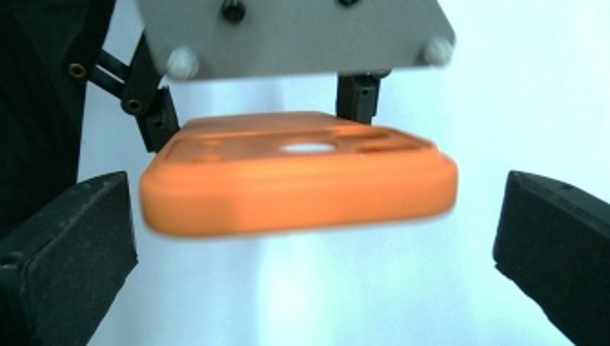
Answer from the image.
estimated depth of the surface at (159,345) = 22 cm
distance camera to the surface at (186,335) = 22 cm
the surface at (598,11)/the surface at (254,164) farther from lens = the surface at (598,11)
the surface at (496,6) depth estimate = 34 cm
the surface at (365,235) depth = 26 cm
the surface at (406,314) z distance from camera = 26 cm
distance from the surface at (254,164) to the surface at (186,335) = 18 cm
